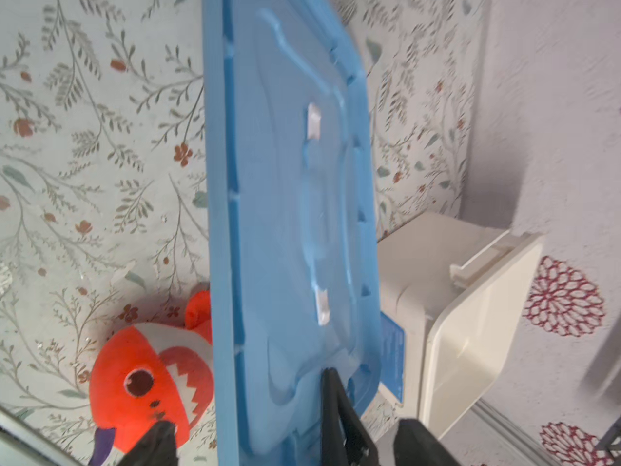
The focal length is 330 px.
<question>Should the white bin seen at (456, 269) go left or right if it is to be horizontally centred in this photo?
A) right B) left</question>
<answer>B</answer>
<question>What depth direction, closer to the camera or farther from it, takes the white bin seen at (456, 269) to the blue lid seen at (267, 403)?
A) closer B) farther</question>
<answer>A</answer>
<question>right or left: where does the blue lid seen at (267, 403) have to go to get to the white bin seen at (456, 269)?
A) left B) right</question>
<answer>B</answer>
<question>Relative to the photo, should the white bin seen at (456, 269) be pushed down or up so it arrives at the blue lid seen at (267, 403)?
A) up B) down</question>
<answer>B</answer>
